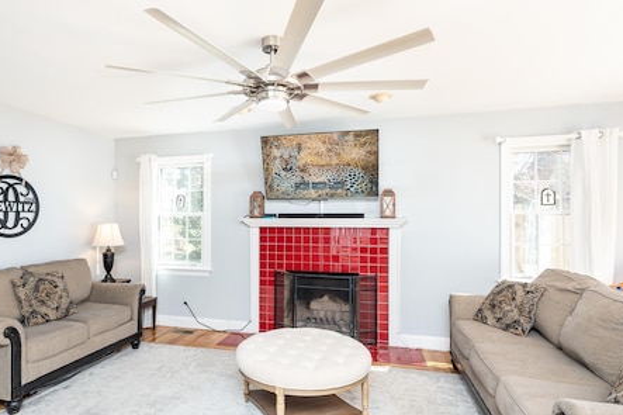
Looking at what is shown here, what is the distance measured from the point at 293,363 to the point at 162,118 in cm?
284

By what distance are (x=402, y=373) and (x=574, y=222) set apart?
82.8 inches

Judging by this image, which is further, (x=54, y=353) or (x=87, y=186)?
(x=87, y=186)

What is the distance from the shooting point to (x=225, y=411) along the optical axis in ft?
8.02

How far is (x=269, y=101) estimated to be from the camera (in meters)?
2.02

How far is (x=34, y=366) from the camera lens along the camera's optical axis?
94.0 inches

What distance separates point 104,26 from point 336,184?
265cm

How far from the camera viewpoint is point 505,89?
330 cm

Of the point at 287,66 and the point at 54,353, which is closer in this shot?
the point at 287,66

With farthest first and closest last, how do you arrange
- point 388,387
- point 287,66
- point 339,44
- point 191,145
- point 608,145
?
point 191,145 > point 608,145 > point 388,387 > point 339,44 > point 287,66

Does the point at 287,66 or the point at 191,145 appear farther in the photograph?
the point at 191,145

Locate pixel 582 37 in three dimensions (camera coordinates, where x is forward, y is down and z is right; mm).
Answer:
(2407, -985, 1557)

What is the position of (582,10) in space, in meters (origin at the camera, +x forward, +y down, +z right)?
(2.10, -0.99, 1.36)

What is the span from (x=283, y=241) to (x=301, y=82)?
8.18 ft

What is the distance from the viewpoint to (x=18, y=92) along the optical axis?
2.90m

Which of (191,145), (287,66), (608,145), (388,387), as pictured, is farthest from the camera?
(191,145)

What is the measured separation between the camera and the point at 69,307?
310 centimetres

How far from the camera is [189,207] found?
14.9ft

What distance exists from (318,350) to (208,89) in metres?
2.17

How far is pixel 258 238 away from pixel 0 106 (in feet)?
9.24

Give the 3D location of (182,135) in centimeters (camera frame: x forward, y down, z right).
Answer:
(452, -89, -164)

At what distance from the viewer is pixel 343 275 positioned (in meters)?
4.12

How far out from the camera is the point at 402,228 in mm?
4079
